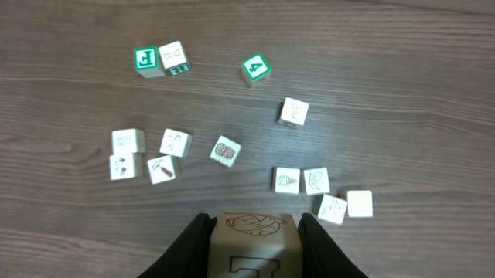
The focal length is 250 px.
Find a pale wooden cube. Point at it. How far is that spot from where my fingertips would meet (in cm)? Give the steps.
Where the fingertips would meet: pixel (245, 228), depth ≈ 9.5 cm
Pale wooden cube: pixel (255, 240), depth ≈ 7.8 cm
Ahead = object depth - fingertip depth = 7.8 - 9.5 = -1.7 cm
Right of the fingertips ≈ 0.3 cm
Down from the fingertips ≈ -0.2 cm
Total distance = √(ahead² + right² + down²) = √((-1.7)² + 0.3² + (-0.2)²) = 1.7 cm
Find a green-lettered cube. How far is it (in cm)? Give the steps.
Location: (257, 69)
Edge pixels: (244, 76), (267, 62)
Size in pixels = √((267 - 244)² + (76 - 62)²) = 27 px
Actual size ≈ 3.4 cm
Depth = focal length × actual size / size in pixels = 250 × 3.4 / 27 = 31.5 cm
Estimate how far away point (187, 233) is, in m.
0.07
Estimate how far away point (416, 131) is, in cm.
34.7
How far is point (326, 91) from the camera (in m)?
0.35
